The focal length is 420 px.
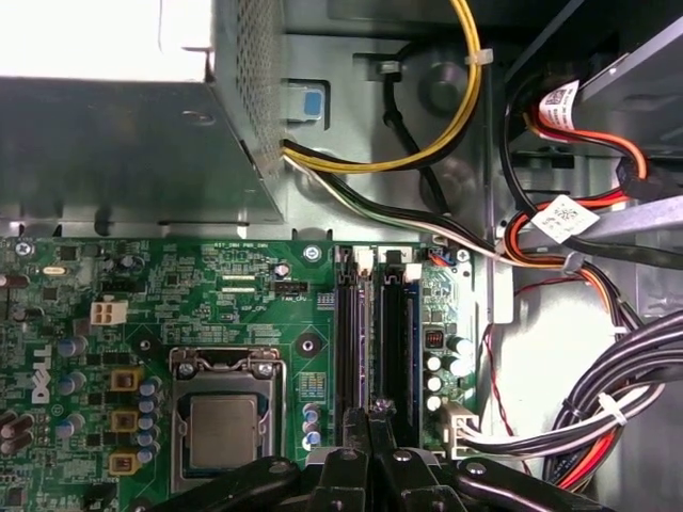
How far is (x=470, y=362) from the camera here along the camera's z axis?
200 millimetres

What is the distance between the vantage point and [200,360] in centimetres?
19.3

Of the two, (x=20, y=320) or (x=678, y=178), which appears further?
(x=678, y=178)

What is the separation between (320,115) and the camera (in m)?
0.216

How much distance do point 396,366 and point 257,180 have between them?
4.30 inches

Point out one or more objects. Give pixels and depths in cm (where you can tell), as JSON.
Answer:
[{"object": "grey power supply", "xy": [118, 149], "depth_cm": 9.2}, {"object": "green motherboard", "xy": [247, 289], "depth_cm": 19.9}, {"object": "bundled cables", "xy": [630, 396]}, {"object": "memory sockets", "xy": [349, 321], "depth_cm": 19.7}, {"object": "processor", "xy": [225, 432], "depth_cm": 18.9}]

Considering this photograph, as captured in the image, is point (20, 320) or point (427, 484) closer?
point (427, 484)

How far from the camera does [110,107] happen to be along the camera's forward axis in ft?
0.226

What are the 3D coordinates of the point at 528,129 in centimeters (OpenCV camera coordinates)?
(7.7, -5.4, 17.2)

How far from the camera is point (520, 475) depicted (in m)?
0.091

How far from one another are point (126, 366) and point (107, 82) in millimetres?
164

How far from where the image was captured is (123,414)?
0.187 meters

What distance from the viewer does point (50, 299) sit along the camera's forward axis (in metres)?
0.192

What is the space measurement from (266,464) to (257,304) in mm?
112

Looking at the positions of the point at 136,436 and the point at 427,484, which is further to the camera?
the point at 136,436

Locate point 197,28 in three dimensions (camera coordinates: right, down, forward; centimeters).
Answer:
(-2.1, -3.4, 6.1)

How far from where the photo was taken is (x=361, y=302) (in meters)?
0.198

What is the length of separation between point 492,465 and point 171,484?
0.154m
